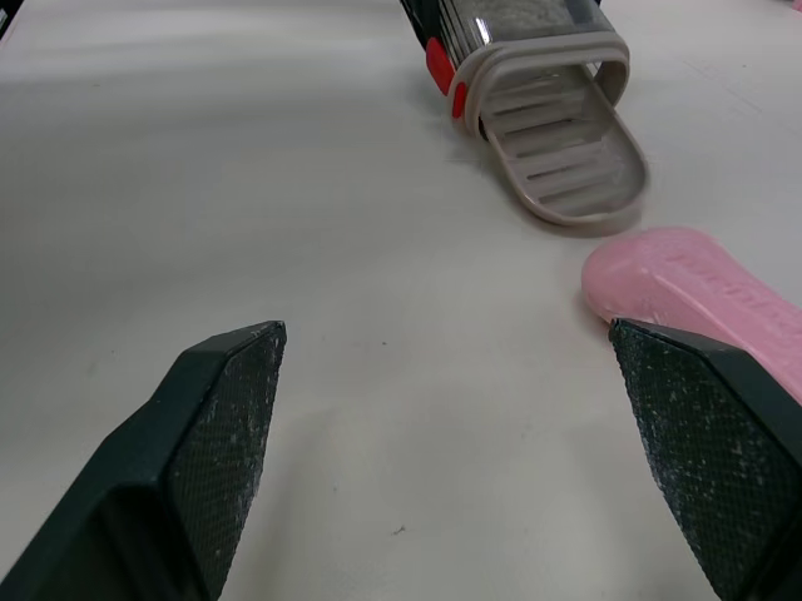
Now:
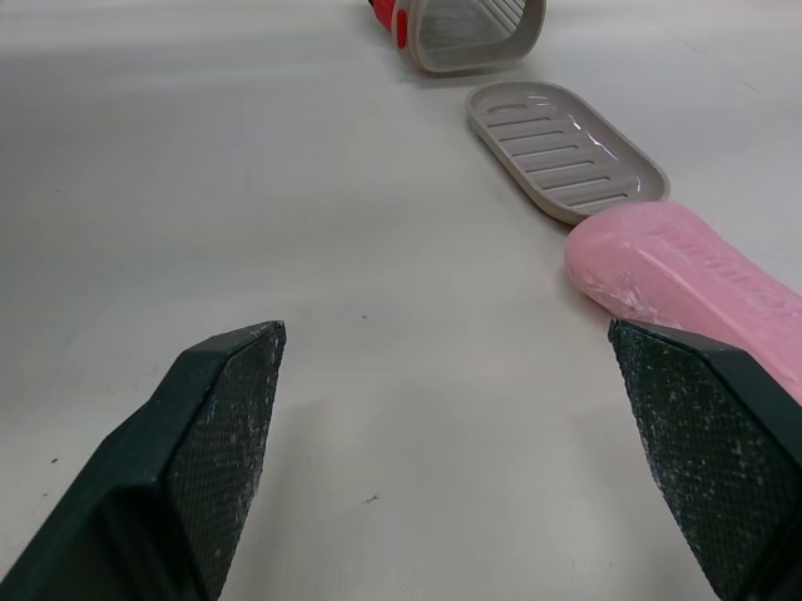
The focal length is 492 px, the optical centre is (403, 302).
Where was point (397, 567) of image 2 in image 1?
[428, 596]
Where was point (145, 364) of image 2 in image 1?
hidden
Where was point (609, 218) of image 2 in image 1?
[626, 244]
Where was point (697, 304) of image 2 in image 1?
[716, 331]
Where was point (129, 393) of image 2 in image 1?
hidden
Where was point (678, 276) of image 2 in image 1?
[697, 302]
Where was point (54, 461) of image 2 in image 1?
hidden
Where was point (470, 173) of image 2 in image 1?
[485, 197]
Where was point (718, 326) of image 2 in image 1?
hidden
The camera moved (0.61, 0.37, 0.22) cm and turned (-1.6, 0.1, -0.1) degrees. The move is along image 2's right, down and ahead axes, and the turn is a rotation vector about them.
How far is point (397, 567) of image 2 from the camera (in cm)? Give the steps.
Match in image 1: (428, 596)
Lens distortion: small
Without the rotation = (428, 596) rotated by (1.6, -0.1, 0.1) degrees = (426, 578)
Disparity in x = 426 - 397 = 29 px
Pixels from centre = 426 - 403 = 23 px
Depth = (focal length * move right - pixels from centre * move ahead) / disparity = (492 * 0.61 - 23 * 0.22) / 29 = (300.12 - 5.06) / 29 = 295.06 / 29 = 10.2 cm
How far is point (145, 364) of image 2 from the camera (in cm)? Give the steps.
Match in image 1: hidden, so can't triangulate
Depth: about 12.6 cm
